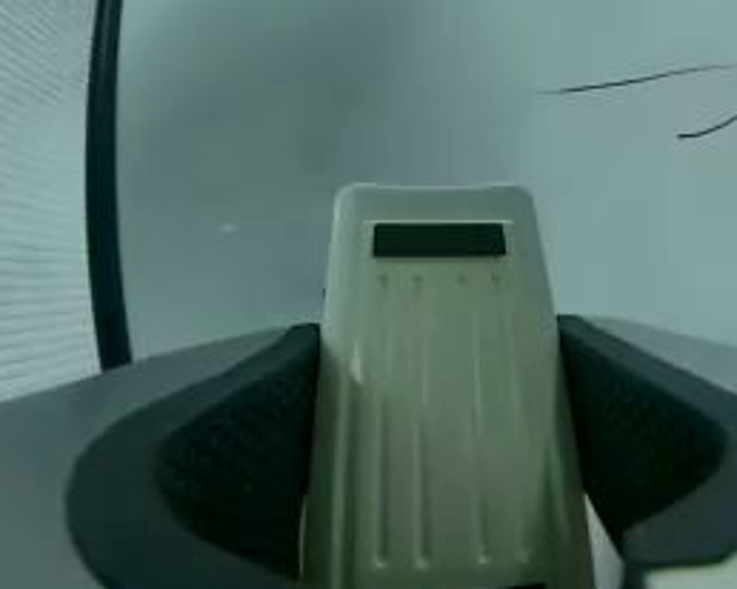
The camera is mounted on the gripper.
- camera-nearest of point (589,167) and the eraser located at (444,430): The eraser located at (444,430)
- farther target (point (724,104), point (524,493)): Point (724,104)
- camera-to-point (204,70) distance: 24.1cm
